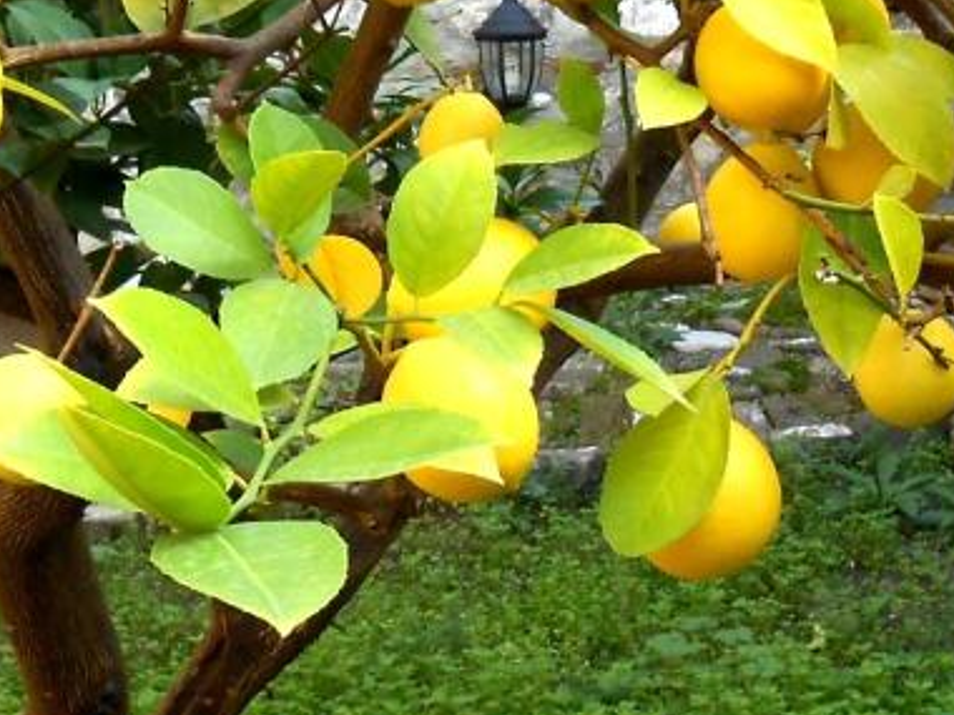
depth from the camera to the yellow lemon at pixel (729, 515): 1253 millimeters
